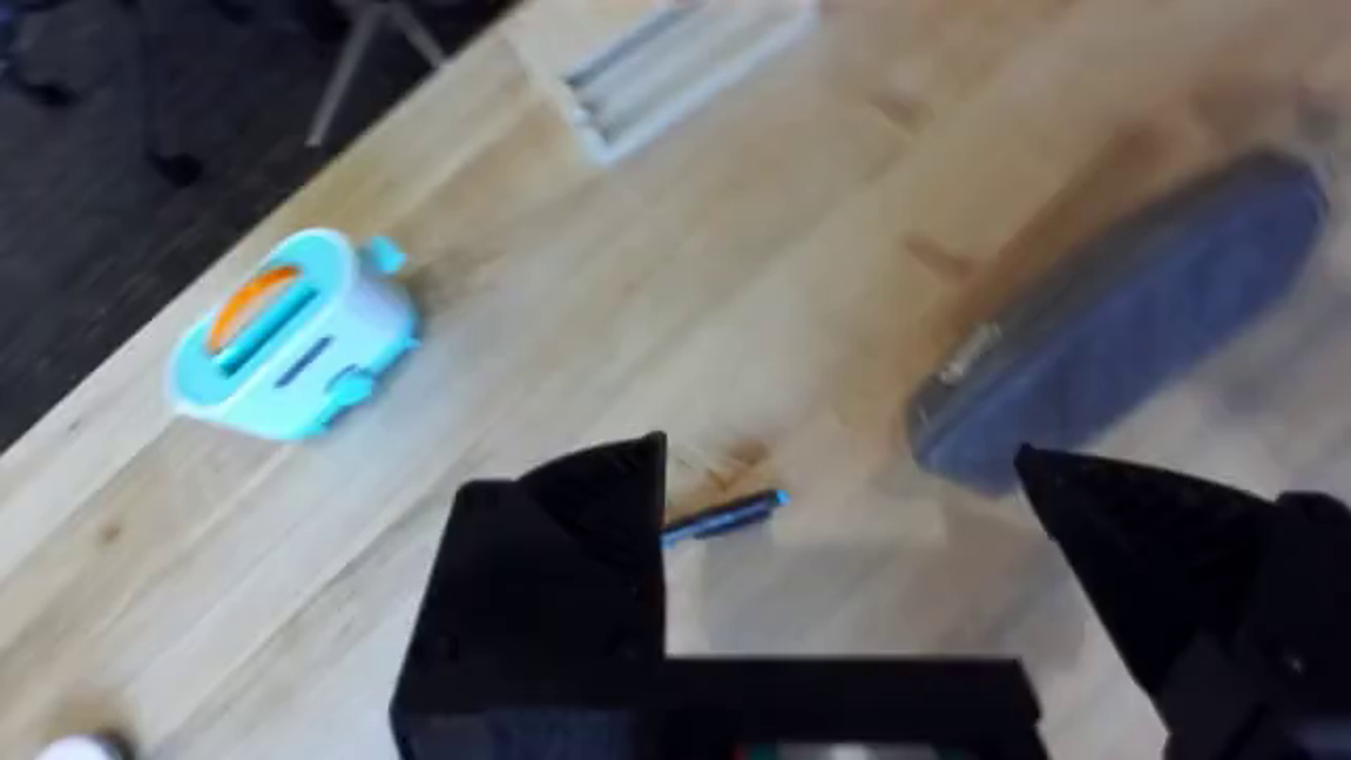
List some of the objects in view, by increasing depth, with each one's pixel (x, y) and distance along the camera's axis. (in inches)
dark gray pencil case: [1170, 281], 14.1 in
blue pen: [756, 507], 17.5 in
turquoise toy toaster: [309, 336], 18.6 in

